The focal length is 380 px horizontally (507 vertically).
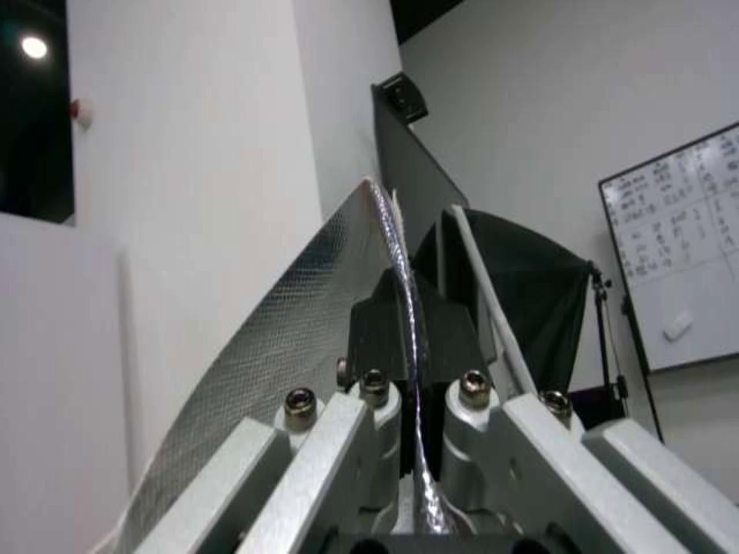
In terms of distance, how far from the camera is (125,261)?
146.7 cm

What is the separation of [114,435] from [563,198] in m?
2.65

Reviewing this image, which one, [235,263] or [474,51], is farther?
[474,51]

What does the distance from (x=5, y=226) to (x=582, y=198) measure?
2885 mm

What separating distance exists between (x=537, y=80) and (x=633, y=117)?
0.63 meters

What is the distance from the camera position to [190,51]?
134.9cm

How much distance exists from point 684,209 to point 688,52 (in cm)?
77.5

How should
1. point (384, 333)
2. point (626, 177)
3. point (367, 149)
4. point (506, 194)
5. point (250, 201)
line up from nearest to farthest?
point (384, 333), point (250, 201), point (367, 149), point (626, 177), point (506, 194)

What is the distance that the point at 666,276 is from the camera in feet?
6.73

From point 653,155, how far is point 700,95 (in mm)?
328

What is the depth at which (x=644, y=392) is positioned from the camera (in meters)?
2.27

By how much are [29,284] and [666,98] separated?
10.547ft

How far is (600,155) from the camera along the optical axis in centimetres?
242.5

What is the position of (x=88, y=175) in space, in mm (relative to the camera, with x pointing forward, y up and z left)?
(1683, 357, 1291)

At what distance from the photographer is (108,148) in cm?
160.1

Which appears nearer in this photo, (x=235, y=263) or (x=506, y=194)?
(x=235, y=263)

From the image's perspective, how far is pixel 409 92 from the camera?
1300 mm

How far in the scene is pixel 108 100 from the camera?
164.0 centimetres

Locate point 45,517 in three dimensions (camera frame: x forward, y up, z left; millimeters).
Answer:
(1107, -532, 973)

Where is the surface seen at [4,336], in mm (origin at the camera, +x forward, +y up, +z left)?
(1131, -131, 1121)

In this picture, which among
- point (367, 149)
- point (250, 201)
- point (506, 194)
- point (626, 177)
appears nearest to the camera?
point (250, 201)

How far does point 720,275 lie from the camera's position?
76.34 inches

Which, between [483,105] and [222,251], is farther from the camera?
[483,105]
